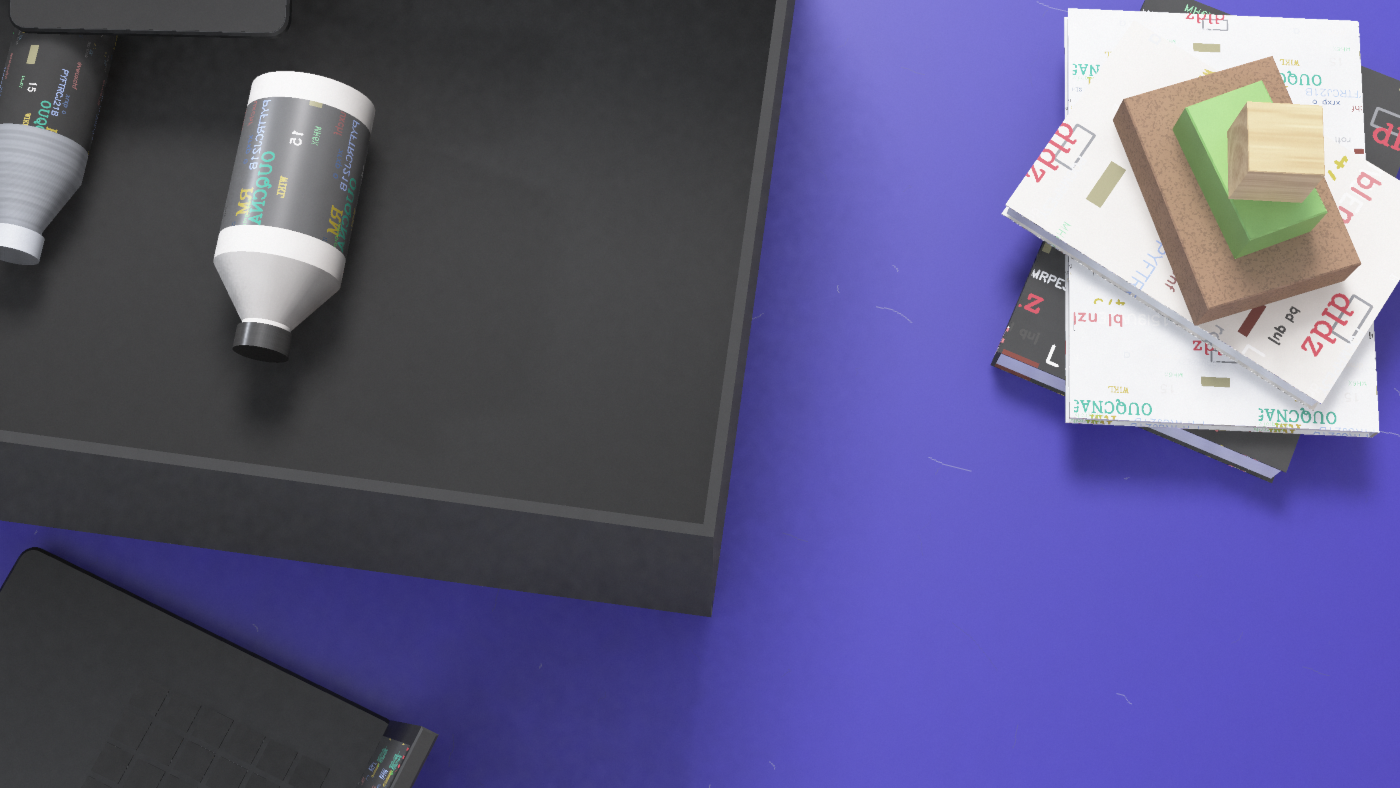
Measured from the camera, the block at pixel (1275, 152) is 35.6in away.
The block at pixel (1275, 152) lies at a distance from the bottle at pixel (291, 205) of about 19.8in.
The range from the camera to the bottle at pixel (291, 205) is 38.6in.
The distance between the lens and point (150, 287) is 40.9in.
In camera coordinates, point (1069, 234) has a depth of 39.1in.
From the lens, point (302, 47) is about 42.5in away.
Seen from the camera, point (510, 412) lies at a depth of 40.1in.
